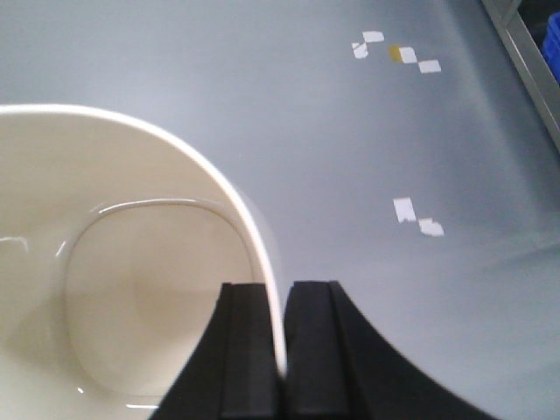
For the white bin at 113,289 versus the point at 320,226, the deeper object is the point at 320,226.
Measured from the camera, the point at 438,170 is 1225 millimetres away.
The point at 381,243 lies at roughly 1123 millimetres from the camera.
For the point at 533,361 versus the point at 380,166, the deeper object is the point at 380,166.
